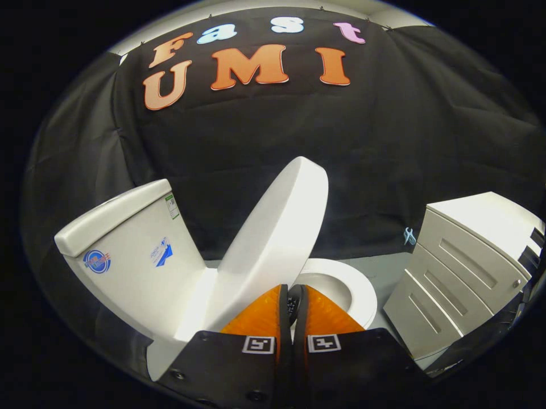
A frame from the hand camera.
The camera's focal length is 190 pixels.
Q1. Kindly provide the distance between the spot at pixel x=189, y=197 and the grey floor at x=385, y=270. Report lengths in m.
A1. That's roughly 1.225m.

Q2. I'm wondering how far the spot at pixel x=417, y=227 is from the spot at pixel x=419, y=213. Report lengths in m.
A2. They're about 0.137m apart.

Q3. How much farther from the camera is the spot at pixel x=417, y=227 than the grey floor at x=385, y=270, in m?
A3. The gap is 0.277m.

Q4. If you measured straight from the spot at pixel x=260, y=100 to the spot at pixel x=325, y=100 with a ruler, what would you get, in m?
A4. roughly 0.335m

